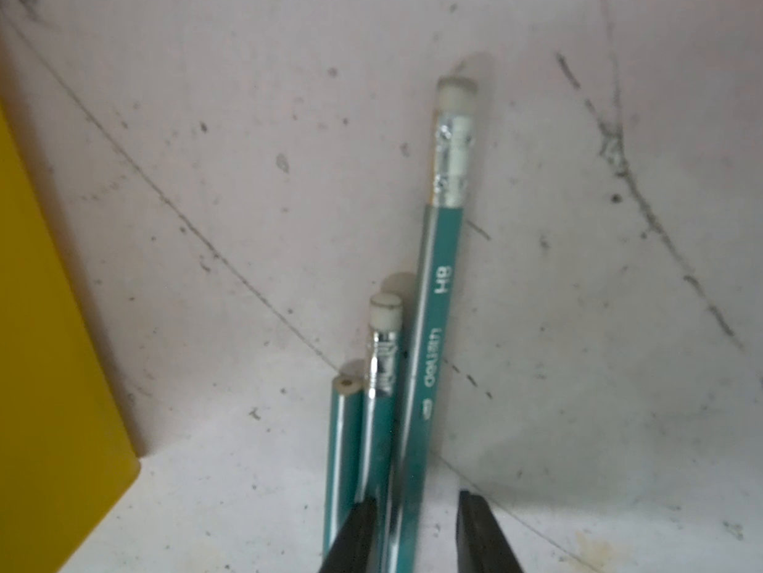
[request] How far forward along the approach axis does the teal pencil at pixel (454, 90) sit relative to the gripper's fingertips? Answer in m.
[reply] 0.016 m
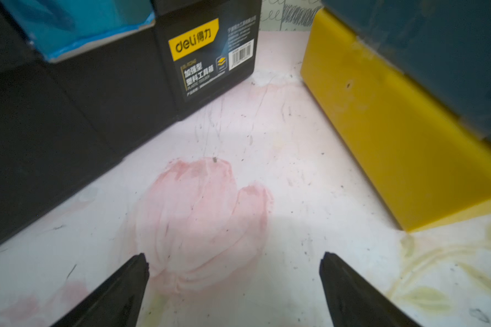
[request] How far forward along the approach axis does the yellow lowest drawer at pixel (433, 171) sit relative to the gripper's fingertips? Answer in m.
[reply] 0.037 m
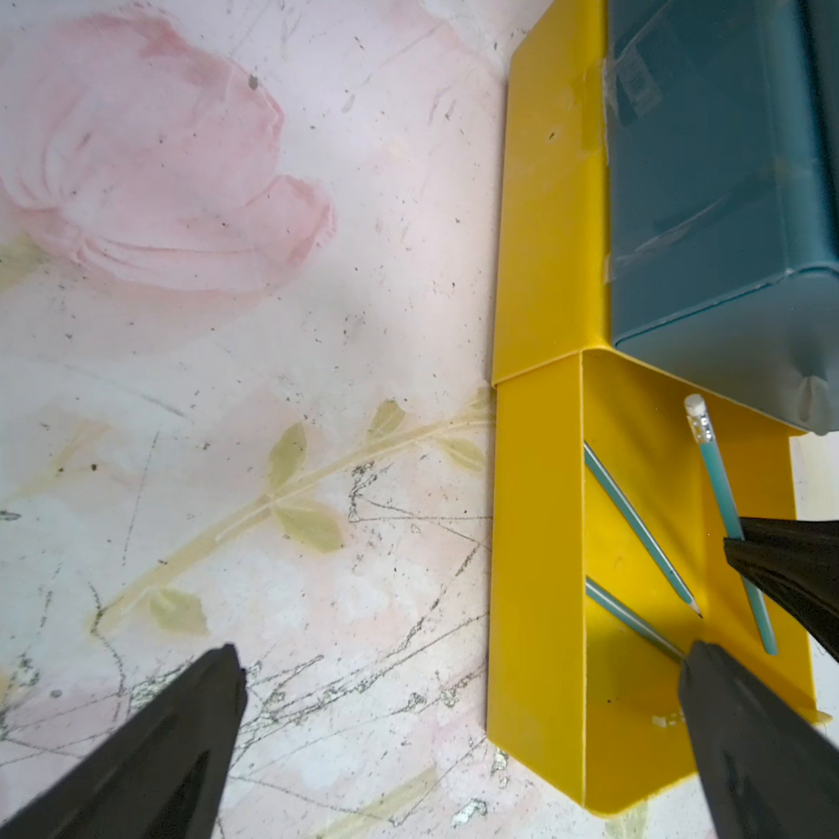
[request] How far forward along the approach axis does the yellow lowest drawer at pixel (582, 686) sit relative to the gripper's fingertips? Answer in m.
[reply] 0.050 m
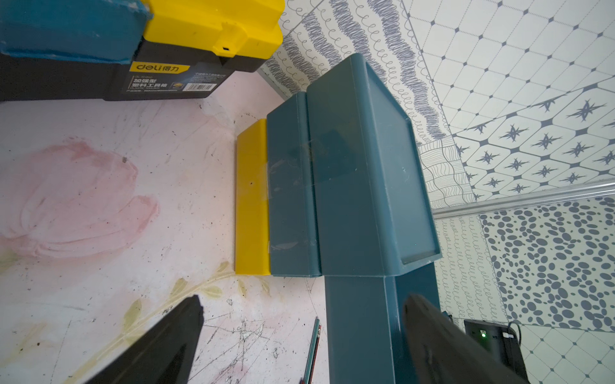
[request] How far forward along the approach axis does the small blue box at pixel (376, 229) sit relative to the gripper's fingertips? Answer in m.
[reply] 0.080 m
